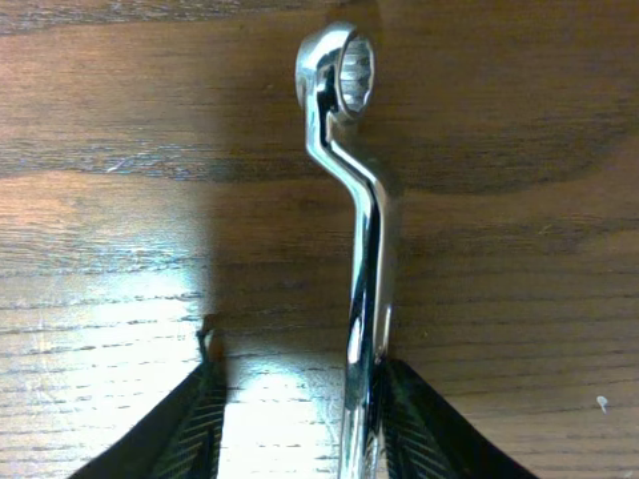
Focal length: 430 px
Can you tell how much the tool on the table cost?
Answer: No, I can't tell its price from what I see.
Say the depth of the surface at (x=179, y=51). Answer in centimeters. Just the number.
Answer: 7.8
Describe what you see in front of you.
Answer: A shiny metal wrench with a ring-shaped end and a bent neck is over a brown wood-grain surface. Two dark, ridged gripper fingers reach in from the bottom, one beside the wrench's handle and the other off to the left. Bright light reflects off the surface on the left side.
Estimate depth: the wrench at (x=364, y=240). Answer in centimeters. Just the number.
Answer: 8.8
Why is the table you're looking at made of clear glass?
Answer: It isn't clear glass; the surface is brown with a wood grain.
